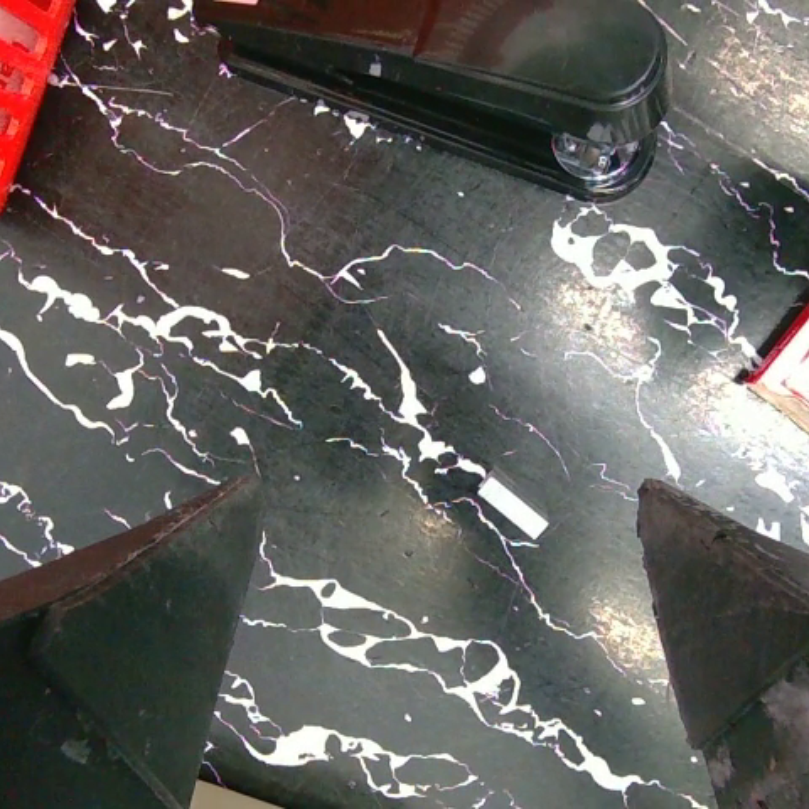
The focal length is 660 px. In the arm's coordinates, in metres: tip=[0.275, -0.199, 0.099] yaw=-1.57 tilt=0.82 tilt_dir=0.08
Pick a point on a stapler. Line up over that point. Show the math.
Stapler: at (452, 69)
Where the gripper would land: (468, 453)
Offset right in the image ≈ -0.002 m
Offset up in the image ≈ 0.107 m
Image right, in the arm's axes = (cos(yaw), sin(yaw)) = (cos(-1.57), sin(-1.57)) = (0.001, -1.000)
Image up, in the arm's axes = (-sin(yaw), cos(yaw)) = (1.000, 0.001)
Move = offset right × image right + offset up × image up = -0.002 × (0.001, -1.000) + 0.107 × (1.000, 0.001) = (0.107, 0.002) m
New position = tip + move = (0.275, -0.199) + (0.107, 0.002) = (0.382, -0.197) m
Length of the move = √(0.107² + 0.002²) = 0.107 m
Lined up to begin with (within 0.02 m)? 0.107 ≥ 0.02, so no
